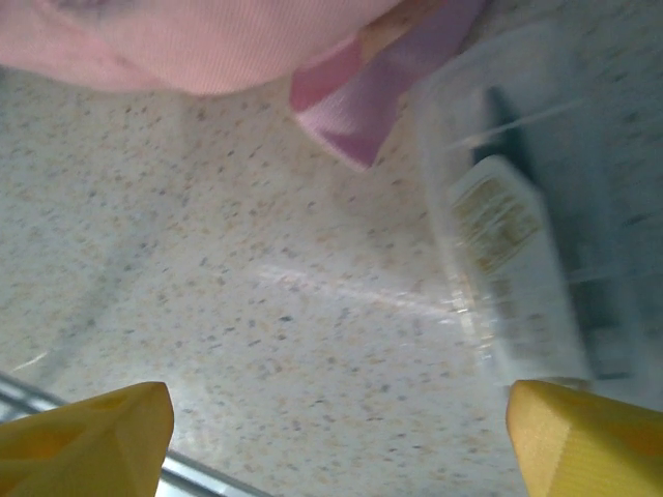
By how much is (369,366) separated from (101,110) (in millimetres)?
163

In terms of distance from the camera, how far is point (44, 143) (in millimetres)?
201

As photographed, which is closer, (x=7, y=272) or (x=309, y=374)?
(x=309, y=374)

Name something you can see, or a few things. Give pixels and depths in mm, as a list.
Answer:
- pink strap [365, 101]: 120 mm

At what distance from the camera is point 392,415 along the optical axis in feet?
0.522

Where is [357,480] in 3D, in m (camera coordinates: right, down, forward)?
(0.011, 0.099, 0.174)

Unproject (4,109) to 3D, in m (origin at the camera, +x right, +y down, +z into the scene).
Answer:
(-0.169, -0.074, 0.207)

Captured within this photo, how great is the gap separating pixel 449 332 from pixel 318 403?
0.217 feet

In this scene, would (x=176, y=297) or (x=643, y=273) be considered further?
(x=176, y=297)

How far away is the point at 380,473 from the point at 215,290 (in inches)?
4.12

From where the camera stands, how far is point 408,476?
0.163 meters

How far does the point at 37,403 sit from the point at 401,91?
0.962 ft

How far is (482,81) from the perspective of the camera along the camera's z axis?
0.392ft

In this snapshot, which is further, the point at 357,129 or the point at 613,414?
the point at 357,129

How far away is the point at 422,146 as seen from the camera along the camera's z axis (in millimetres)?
131

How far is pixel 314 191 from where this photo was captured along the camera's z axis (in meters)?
0.149

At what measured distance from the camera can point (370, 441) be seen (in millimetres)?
166

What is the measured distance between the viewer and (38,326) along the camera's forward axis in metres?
0.242
